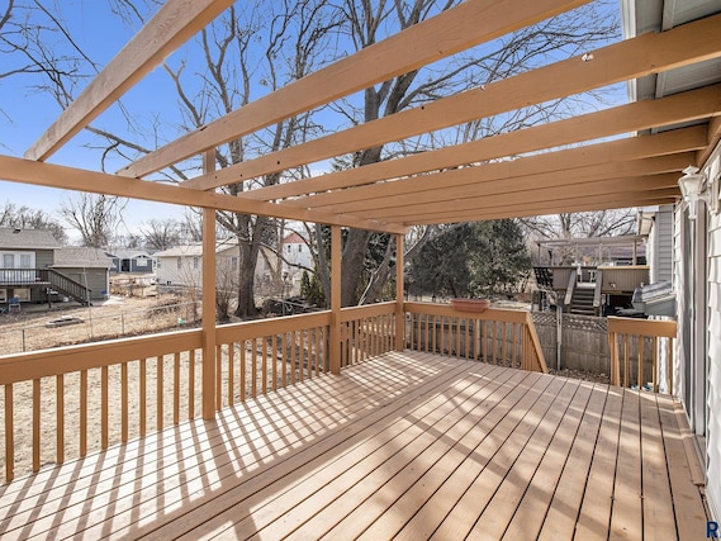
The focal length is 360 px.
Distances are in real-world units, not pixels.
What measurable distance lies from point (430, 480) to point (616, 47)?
2.59m

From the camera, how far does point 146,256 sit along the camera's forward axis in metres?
34.9

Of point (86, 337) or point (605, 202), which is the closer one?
point (605, 202)

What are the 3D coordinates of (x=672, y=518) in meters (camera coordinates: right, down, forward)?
(1.82, 1.45, 2.12)

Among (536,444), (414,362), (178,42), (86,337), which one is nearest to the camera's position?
(178,42)

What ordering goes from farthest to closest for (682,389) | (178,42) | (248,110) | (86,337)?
(86,337) > (682,389) > (248,110) > (178,42)

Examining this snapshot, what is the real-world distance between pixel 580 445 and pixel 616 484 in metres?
0.55

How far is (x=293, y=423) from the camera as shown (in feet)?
11.0

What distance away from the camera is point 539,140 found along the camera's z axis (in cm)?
212

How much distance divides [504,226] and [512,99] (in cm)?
1385

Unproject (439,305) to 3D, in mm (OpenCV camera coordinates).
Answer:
(1314, 596, 6047)

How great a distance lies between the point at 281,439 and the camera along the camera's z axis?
3.05 metres

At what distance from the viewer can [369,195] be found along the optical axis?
3.57 m

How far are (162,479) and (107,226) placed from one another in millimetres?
7403

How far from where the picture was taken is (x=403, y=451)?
2845mm

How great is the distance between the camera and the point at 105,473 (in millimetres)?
2524

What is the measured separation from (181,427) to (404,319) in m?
4.07

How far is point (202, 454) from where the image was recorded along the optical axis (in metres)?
2.80

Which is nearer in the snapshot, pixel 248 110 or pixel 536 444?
pixel 248 110

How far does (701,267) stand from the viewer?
263cm

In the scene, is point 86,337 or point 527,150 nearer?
point 527,150

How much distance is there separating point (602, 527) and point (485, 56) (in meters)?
6.89

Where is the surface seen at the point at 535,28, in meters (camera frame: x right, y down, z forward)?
(2.89, -4.00, 5.98)
